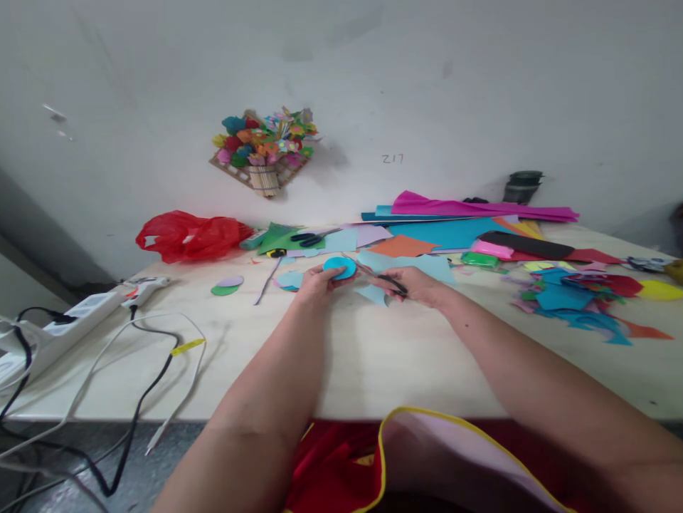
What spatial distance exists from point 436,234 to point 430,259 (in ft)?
0.48

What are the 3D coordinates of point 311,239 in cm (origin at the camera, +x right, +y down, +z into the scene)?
(-9.2, -6.9, 67.5)

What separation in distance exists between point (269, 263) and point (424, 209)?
53.4 centimetres

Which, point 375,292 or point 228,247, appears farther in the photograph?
point 228,247

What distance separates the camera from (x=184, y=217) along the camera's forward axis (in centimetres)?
64.5

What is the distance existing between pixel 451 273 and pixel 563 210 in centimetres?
51.8

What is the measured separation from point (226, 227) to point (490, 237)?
0.71 m

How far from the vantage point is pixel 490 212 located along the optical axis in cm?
68.2

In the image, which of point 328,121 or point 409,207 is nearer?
point 328,121

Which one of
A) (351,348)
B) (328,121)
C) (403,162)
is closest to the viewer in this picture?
(351,348)

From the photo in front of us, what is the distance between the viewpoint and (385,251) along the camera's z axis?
57.8 cm

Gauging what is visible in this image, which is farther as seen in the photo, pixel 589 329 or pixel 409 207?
pixel 409 207

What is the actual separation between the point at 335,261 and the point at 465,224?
1.540 feet

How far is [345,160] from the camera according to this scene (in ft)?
2.22

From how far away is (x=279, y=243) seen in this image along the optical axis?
0.67 metres

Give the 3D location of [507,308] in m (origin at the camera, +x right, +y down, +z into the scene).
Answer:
(0.269, 0.112, 0.375)

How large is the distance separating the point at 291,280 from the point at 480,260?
409mm

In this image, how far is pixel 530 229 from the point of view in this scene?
620 millimetres

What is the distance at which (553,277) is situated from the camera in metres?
0.36

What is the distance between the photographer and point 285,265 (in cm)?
55.4

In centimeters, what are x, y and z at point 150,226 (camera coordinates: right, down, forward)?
(-51.9, -10.7, 58.3)

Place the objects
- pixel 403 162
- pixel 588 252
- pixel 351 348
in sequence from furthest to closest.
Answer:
pixel 403 162
pixel 588 252
pixel 351 348

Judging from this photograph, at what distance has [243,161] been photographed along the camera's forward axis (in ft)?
2.09
